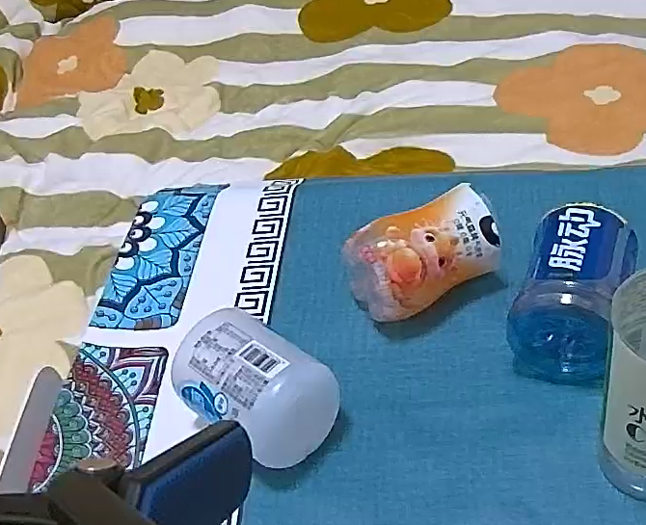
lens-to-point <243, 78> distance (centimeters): 110.5
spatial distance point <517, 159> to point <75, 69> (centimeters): 82.2
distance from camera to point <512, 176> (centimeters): 52.9
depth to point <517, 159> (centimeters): 84.1
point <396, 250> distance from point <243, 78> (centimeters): 77.6
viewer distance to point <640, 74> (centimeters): 93.1
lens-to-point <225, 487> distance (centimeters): 13.3
